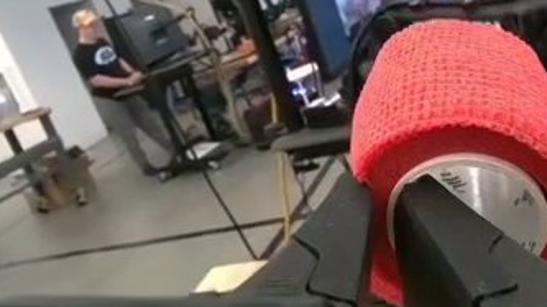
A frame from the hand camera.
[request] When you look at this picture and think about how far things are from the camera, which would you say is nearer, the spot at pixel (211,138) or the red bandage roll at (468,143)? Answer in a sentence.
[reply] The red bandage roll at (468,143) is closest.
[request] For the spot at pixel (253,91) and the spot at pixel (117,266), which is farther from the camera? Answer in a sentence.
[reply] The spot at pixel (253,91) is further.
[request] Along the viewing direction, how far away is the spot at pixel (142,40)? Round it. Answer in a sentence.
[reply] It's roughly 4.3 metres from the lens.
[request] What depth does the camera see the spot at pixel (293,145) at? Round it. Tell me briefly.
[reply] Roughly 1.2 metres.
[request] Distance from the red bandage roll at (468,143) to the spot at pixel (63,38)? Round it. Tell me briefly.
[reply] Straight line: 5.9 metres.
